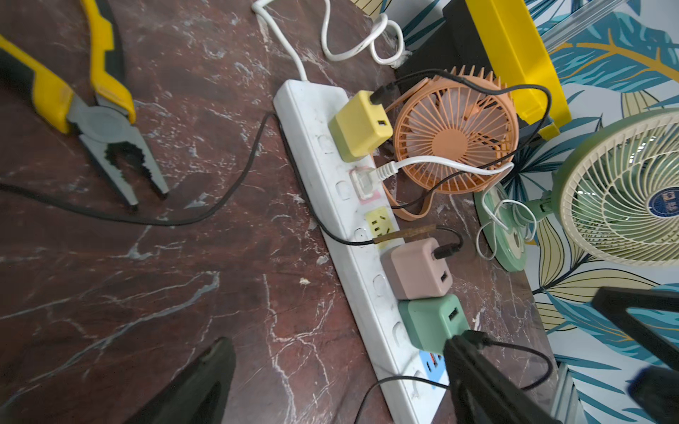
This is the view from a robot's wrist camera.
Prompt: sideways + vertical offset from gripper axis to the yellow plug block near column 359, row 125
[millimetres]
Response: Shift 18 mm to the right and 57 mm up.

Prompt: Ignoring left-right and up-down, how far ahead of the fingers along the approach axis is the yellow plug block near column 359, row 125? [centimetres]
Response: Looks like 14.7 cm.

